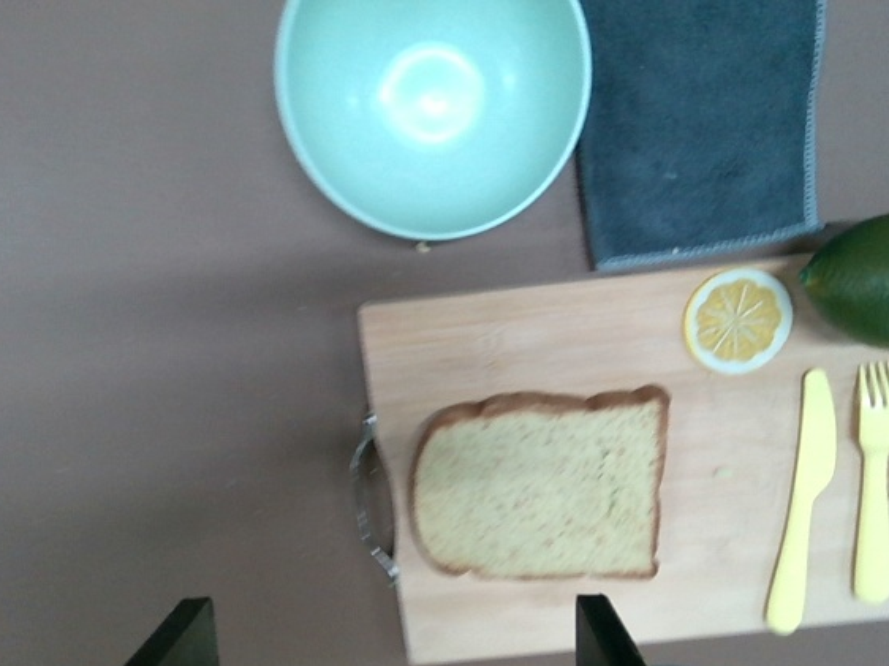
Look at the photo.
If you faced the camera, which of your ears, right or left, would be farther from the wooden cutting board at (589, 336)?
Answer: right
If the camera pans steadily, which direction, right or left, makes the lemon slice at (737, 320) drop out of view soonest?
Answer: left
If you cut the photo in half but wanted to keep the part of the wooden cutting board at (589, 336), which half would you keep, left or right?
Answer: right
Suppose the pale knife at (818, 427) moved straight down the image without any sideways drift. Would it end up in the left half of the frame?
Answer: no
